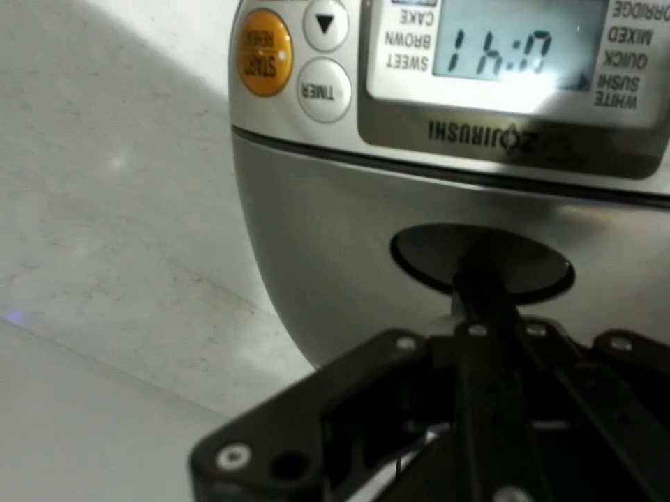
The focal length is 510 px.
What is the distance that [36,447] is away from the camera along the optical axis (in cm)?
59.3

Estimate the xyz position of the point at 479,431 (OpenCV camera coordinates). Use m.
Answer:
(0.024, 0.030, 0.082)

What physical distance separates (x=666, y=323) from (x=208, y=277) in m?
0.632

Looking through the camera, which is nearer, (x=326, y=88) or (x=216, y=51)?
(x=326, y=88)

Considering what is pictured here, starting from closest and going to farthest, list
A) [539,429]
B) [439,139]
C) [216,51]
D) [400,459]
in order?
[539,429], [400,459], [439,139], [216,51]

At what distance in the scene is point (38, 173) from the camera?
0.635m

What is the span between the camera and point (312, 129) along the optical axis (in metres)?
0.165

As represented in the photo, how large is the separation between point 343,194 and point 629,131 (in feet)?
0.287

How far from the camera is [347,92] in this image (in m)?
0.155

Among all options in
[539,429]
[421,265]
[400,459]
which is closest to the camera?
[539,429]

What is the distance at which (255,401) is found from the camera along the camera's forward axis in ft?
2.383

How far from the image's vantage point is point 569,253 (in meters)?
0.153

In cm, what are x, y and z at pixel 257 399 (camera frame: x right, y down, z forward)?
(-10.7, 20.8, 72.9)

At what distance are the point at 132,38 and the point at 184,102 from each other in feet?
0.201

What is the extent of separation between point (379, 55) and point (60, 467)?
62.3cm

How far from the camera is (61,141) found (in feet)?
1.846

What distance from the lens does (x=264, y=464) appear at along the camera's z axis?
8.6 centimetres

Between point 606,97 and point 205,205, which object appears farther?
point 205,205

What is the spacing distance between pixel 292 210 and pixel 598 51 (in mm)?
110

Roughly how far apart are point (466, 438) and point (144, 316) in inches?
26.22

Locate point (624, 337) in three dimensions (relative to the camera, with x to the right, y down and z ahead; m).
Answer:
(0.068, 0.020, 0.114)

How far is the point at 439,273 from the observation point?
0.576 feet

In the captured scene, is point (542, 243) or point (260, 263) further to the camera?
point (260, 263)
